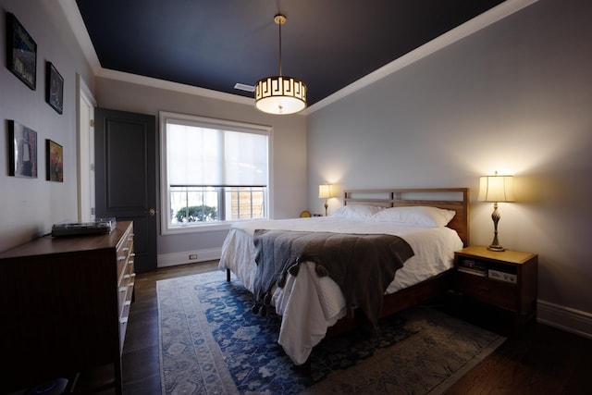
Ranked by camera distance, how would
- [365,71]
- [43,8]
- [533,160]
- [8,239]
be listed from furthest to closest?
[365,71]
[533,160]
[43,8]
[8,239]

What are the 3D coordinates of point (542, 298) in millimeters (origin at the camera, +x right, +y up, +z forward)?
(2172, -888, 2234)

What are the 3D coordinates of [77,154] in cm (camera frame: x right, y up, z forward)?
(-218, 42, 252)

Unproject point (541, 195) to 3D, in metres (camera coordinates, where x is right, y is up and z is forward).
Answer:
(2.14, 0.02, 2.21)

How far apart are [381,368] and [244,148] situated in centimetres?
386

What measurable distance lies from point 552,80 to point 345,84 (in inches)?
97.8

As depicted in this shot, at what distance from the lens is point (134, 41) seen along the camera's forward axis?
282 cm

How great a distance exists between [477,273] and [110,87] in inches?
194

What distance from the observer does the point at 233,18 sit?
8.14ft

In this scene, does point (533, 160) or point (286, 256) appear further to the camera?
point (533, 160)

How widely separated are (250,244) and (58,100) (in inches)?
77.5

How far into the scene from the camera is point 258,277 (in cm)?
209

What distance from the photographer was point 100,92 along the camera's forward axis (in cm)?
348

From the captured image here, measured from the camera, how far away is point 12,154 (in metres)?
1.35

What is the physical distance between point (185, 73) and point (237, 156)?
4.87 feet

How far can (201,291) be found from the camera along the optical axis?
292cm

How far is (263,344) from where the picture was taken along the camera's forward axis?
1921 mm

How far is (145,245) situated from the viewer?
12.0 ft

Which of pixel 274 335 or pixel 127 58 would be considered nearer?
pixel 274 335

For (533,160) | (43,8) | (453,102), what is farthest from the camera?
(453,102)

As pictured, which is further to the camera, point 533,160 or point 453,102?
point 453,102

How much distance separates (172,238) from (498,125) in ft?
14.4

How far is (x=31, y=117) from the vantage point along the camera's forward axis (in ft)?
5.24
